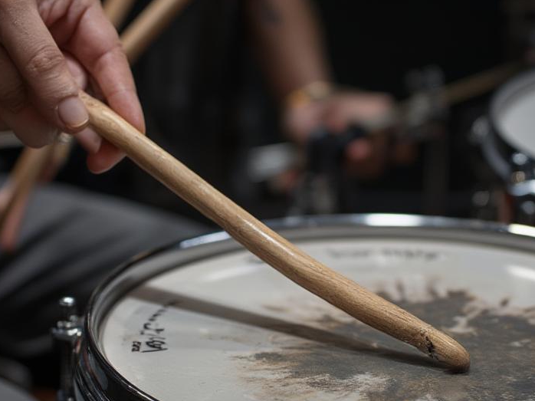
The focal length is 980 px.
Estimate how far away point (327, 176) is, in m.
1.457
